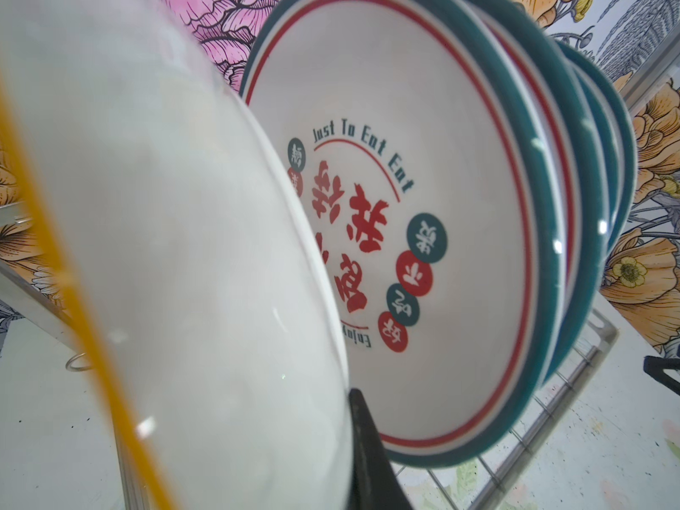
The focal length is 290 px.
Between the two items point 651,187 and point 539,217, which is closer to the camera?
point 539,217

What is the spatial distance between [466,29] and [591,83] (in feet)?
0.381

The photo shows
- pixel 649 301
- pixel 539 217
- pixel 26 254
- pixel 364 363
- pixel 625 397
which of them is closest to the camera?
pixel 539 217

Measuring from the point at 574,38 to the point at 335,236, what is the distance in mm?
567

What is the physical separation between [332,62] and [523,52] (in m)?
0.072

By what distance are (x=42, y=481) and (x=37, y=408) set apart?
8.7 cm

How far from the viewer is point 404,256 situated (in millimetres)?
124

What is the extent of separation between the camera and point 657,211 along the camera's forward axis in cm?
62.3

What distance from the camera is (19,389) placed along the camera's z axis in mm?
378

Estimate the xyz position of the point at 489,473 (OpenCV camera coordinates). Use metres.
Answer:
(0.206, 0.283, 0.416)

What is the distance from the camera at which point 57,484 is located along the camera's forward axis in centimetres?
33.4

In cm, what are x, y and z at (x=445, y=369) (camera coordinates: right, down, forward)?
(4.0, 4.1, 11.4)

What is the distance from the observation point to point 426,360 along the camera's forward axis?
124mm

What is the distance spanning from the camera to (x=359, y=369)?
162mm

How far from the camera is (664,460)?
48.8 centimetres

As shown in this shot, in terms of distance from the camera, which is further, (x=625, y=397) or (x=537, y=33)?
(x=625, y=397)

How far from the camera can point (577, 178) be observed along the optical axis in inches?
3.28
